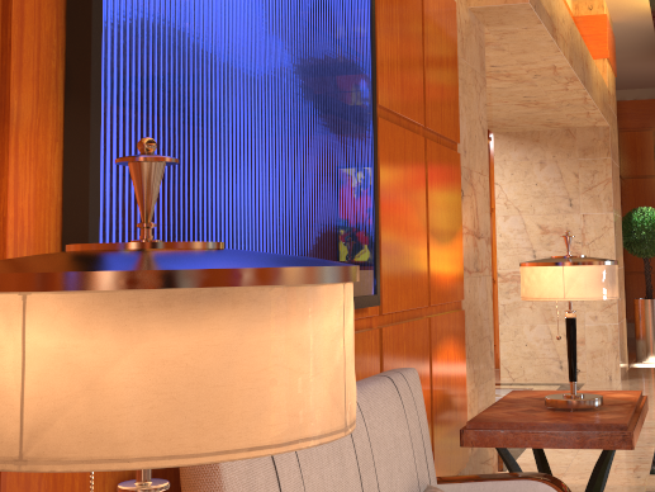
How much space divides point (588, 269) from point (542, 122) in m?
6.88

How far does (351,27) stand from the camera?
150 inches

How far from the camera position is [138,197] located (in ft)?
4.04

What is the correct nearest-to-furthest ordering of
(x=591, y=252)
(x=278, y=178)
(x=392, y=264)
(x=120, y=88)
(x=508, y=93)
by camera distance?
(x=120, y=88), (x=278, y=178), (x=392, y=264), (x=508, y=93), (x=591, y=252)

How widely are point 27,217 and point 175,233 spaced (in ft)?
1.61

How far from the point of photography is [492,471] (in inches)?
260

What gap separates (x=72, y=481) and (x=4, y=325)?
4.12ft

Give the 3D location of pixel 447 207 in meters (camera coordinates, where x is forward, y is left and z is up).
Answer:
(5.43, -0.58, 0.19)

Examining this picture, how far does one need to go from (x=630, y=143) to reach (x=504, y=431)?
48.4ft

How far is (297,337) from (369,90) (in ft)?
9.77

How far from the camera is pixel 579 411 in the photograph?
5065 mm

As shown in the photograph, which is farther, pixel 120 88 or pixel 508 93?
pixel 508 93

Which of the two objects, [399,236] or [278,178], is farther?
[399,236]

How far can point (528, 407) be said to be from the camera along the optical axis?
526cm

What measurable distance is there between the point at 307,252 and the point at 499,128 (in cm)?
908

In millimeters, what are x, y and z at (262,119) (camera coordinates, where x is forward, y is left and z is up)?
(3009, 173, 338)

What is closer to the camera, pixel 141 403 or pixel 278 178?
pixel 141 403

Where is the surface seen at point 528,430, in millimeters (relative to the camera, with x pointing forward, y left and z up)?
(4740, -843, -765)

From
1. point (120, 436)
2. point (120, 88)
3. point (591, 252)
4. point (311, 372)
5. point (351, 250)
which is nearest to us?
point (120, 436)

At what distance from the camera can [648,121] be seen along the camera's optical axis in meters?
18.6

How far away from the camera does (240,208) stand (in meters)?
2.86

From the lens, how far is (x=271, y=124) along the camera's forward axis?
3071 millimetres

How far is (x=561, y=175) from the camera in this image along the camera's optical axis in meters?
12.2
